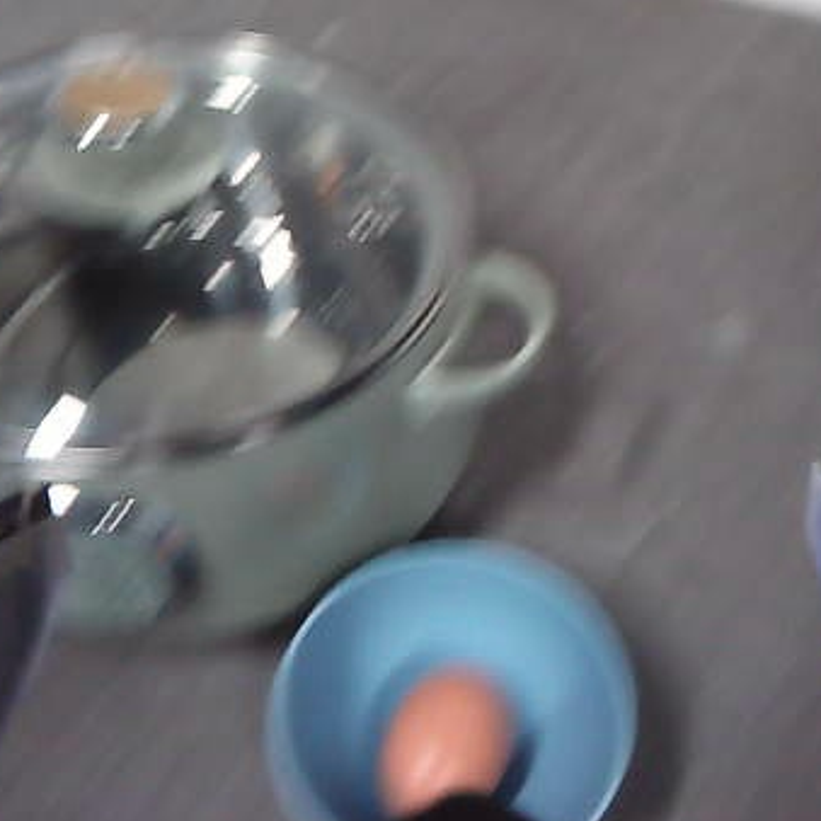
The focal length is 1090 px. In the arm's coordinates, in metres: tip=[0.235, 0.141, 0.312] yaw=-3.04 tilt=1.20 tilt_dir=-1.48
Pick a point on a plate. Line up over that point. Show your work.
Plate: at (347, 674)
Where the gripper would land: (430, 797)
Offset right in the picture ≈ -0.028 m
Offset up in the picture ≈ 0.127 m
Picture right, in the arm's axes = (cos(yaw), sin(yaw)) = (cos(-3.04), sin(-3.04)) = (-0.995, -0.101)
Picture up, in the arm's axes = (-sin(yaw), cos(yaw)) = (0.101, -0.995)
Move = offset right * picture right + offset up * picture up = -0.028 * (-0.995, -0.101) + 0.127 * (0.101, -0.995) = (0.041, -0.124) m
Target = tip + move = (0.235, 0.141) + (0.041, -0.124) = (0.276, 0.017) m
Distance to move = sqrt(0.041^2 + (-0.124)^2) = 0.131 m
Lined up before the move (within 0.02 m)? 0.131 >= 0.02, so no
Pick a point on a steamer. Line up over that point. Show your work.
Steamer: at (175, 357)
Where the gripper would land: (430, 797)
Offset right in the picture ≈ -0.122 m
Offset up in the picture ≈ 0.289 m
Picture right, in the arm's axes = (cos(yaw), sin(yaw)) = (cos(-3.04), sin(-3.04)) = (-0.995, -0.101)
Picture up, in the arm's axes = (-sin(yaw), cos(yaw)) = (0.101, -0.995)
Move = offset right * picture right + offset up * picture up = -0.122 * (-0.995, -0.101) + 0.289 * (0.101, -0.995) = (0.151, -0.275) m
Target = tip + move = (0.235, 0.141) + (0.151, -0.275) = (0.386, -0.134) m
Distance to move = sqrt(0.151^2 + (-0.275)^2) = 0.314 m
Lined up before the move (within 0.02 m)? 0.314 >= 0.02, so no
